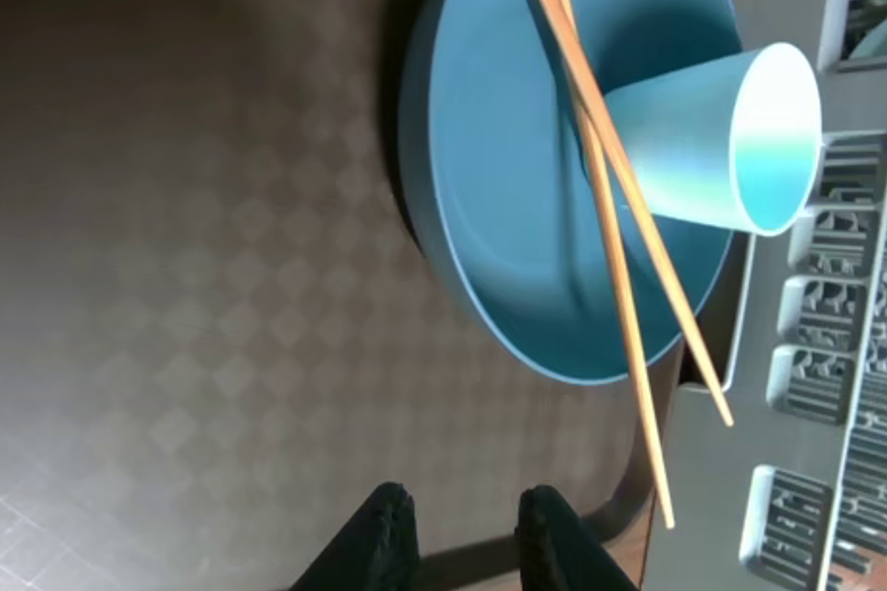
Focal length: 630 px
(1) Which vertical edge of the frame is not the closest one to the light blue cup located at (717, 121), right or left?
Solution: left
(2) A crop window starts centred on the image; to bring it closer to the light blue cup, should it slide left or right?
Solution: right
